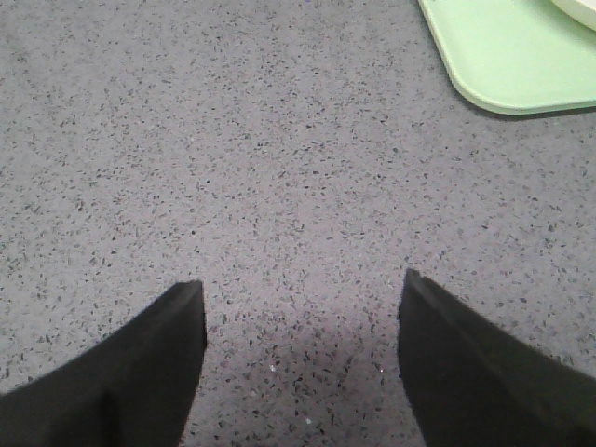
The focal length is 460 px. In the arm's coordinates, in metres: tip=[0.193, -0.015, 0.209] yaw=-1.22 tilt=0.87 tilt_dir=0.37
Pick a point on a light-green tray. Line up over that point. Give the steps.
Light-green tray: pixel (518, 58)
Going straight down, the gripper lands at: (292, 389)
Offset right in the image ~ 0.141 m
Offset up in the image ~ 0.205 m
Image right, in the arm's axes = (cos(yaw), sin(yaw)) = (cos(-1.22), sin(-1.22)) = (0.344, -0.939)
Image up, in the arm's axes = (-sin(yaw), cos(yaw)) = (0.939, 0.344)
Move = offset right * image right + offset up * image up = 0.141 * (0.344, -0.939) + 0.205 * (0.939, 0.344) = (0.241, -0.062) m
Target = tip + move = (0.193, -0.015) + (0.241, -0.062) = (0.434, -0.077) m
Length of the move = sqrt(0.241**2 + (-0.062)**2) = 0.249 m
Lined up before moving (within 0.02 m)? 0.249 >= 0.02, so no
